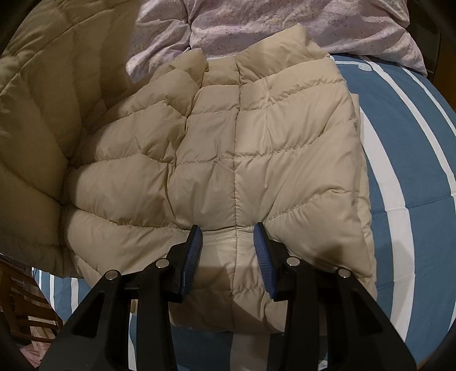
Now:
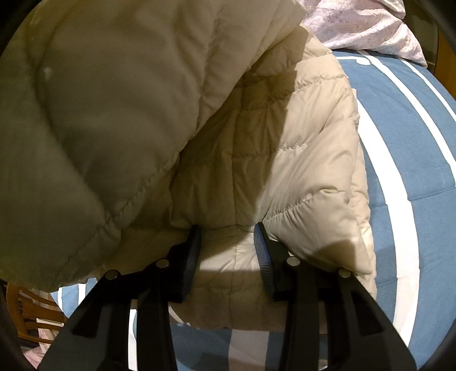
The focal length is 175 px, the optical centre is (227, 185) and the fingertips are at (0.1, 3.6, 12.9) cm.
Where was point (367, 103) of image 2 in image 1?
[368, 110]
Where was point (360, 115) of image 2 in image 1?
[362, 121]
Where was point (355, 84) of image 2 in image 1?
[357, 89]
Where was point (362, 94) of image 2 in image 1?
[364, 101]
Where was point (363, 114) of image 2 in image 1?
[364, 120]
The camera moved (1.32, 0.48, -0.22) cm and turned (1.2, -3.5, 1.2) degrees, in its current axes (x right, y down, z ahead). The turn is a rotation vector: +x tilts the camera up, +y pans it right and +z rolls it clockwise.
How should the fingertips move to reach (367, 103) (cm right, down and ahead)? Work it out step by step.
Match in image 1: (368, 110)
Lens distortion: too large to triangulate
Depth ≈ 14.1 cm
Right of the camera ≈ 16.7 cm
Down from the camera ≈ -9.7 cm
From the fingertips = (right, down, depth) - fingertips = (16.7, -9.7, 14.1) - (0.1, 3.6, 12.9) = (16.6, -13.3, 1.2) cm
If I closed now, would that point be between the fingertips? no
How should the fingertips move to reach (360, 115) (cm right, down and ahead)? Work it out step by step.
Match in image 1: (362, 121)
Lens distortion: too large to triangulate
Depth ≈ 13.8 cm
Right of the camera ≈ 14.4 cm
Down from the camera ≈ -7.6 cm
From the fingertips = (right, down, depth) - fingertips = (14.4, -7.6, 13.8) - (0.1, 3.6, 12.9) = (14.3, -11.2, 0.9) cm
If I closed now, would that point be between the fingertips? no
